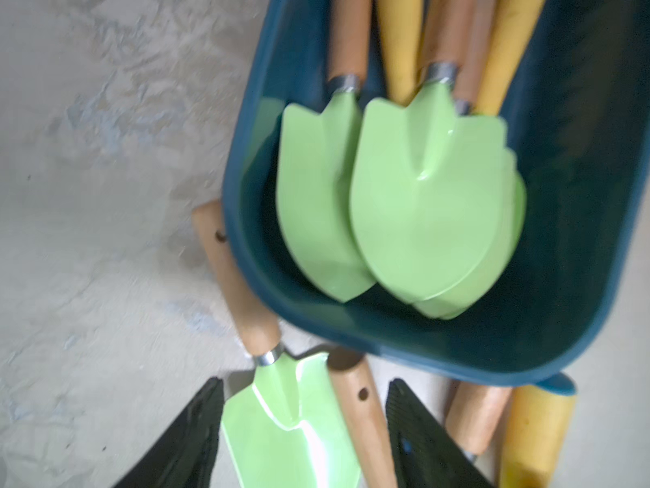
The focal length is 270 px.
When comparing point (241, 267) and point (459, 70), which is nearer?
point (241, 267)

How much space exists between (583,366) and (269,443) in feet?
0.670

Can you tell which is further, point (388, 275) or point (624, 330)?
point (624, 330)

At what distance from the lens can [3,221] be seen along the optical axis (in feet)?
0.478

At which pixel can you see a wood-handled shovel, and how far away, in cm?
(290, 423), 16.5 cm

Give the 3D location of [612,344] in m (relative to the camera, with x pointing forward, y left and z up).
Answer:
(0.189, -0.186, -0.061)

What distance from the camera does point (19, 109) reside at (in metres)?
0.146

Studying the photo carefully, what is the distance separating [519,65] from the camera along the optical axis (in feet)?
0.578

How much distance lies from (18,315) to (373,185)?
0.690 ft

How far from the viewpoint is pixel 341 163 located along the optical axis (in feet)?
0.462

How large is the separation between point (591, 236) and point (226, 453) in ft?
0.702

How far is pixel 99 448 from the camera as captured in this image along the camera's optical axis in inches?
6.03

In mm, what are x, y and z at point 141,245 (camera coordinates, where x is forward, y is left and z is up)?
(155, 108, 0)

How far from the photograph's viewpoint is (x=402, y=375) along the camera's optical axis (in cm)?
17.3

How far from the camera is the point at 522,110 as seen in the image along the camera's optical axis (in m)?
0.176

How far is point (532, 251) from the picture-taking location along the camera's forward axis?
152 millimetres

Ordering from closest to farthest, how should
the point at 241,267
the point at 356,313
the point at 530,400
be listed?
the point at 241,267
the point at 356,313
the point at 530,400

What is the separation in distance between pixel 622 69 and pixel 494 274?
0.105m
